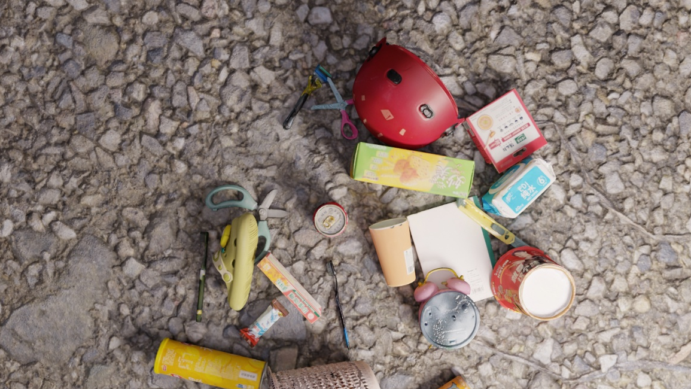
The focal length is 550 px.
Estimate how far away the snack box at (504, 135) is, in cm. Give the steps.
Opposite edges: (487, 104), (522, 160)
Actual span parallel to the image plane ≈ 12.9 cm
Apparent span = √((522 - 487)² + (160 - 104)²) = 66 px
Depth = focal length × actual span / apparent span = 550 × 12.9 / 66 = 107.5 cm
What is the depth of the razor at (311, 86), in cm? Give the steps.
Opposite edges: (325, 69), (286, 129)
Actual span parallel to the image plane ≈ 14.2 cm
Apparent span = √((325 - 286)² + (129 - 69)²) = 72 px
Depth = focal length × actual span / apparent span = 550 × 14.2 / 72 = 108.5 cm
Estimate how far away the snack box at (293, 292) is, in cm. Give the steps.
Opposite edges: (262, 258), (318, 318)
Actual span parallel to the image plane ≈ 16.1 cm
Apparent span = √((318 - 262)² + (318 - 258)²) = 82 px
Depth = focal length × actual span / apparent span = 550 × 16.1 / 82 = 108.0 cm
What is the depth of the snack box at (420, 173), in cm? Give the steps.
Opposite edges: (352, 159), (472, 180)
Actual span parallel to the image plane ≈ 22.9 cm
Apparent span = √((472 - 352)² + (180 - 159)²) = 122 px
Depth = focal length × actual span / apparent span = 550 × 22.9 / 122 = 103.2 cm
